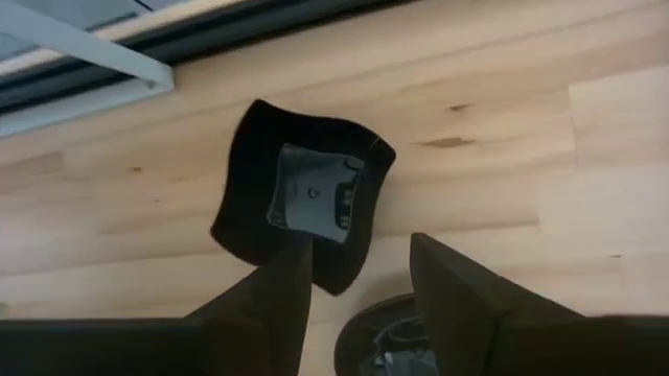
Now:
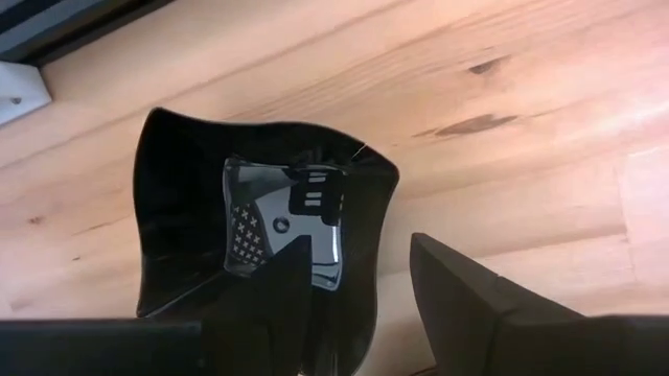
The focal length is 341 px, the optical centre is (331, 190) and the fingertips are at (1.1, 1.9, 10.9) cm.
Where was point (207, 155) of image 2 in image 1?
[278, 138]
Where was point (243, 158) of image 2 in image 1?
[298, 143]
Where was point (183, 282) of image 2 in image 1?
[240, 224]
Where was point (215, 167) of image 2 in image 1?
[277, 148]
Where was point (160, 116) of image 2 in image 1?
[258, 104]
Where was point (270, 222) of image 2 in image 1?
[306, 191]
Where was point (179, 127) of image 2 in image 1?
[267, 113]
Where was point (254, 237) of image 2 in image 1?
[292, 200]
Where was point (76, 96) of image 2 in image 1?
[191, 89]
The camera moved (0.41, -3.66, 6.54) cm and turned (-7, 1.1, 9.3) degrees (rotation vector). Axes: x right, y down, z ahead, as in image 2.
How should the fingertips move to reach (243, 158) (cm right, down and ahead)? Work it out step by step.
Match in image 1: (298, 143)
Lens distortion: small
With the camera's turn undone = (298, 143) rotated by (7, -1.1, -9.3) degrees = (280, 106)
Disparity in y = 106 − 158 = -52 px
Pixels from centre = 106 − 190 = -84 px
Depth = (focal length × move down − pixels from centre × move ahead) ÷ disparity = (341 × (-3.66) − (-84) × 6.54) ÷ (-52) = (-1248.06 − (-549.36)) ÷ (-52) = -698.7 ÷ (-52) = 13.4 cm
Right of the camera = (x − centre x) × depth ÷ focal length = (243 − 331) × 13.4 ÷ 341 = -3.5 cm
Down from the camera = (y − centre y) × depth ÷ focal length = (158 − 190) × 13.4 ÷ 341 = -1.3 cm
From the fingertips = (right, down, depth) − fingertips = (-3.5, -1.3, 13.4) − (1.1, 1.9, 10.9) = (-4.6, -3.2, 2.5) cm
Between the fingers? no
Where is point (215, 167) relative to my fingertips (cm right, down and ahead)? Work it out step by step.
Match in image 1: (277, 148)
Lens distortion: small
With the camera's turn undone = (277, 148) rotated by (7, -1.1, -9.3) degrees = (259, 115)
Disparity in y = 115 − 167 = -52 px
Pixels from centre = 115 − 190 = -75 px
Depth = (focal length × move down − pixels from centre × move ahead) ÷ disparity = (341 × (-3.66) − (-75) × 6.54) ÷ (-52) = (-1248.06 − (-490.5)) ÷ (-52) = -757.56 ÷ (-52) = 14.6 cm
Right of the camera = (x − centre x) × depth ÷ focal length = (215 − 331) × 14.6 ÷ 341 = -5.0 cm
Down from the camera = (y − centre y) × depth ÷ focal length = (167 − 190) × 14.6 ÷ 341 = -1.0 cm
From the fingertips = (right, down, depth) − fingertips = (-5.0, -1.0, 14.6) − (1.1, 1.9, 10.9) = (-6.1, -2.9, 3.7) cm
Between the fingers? no
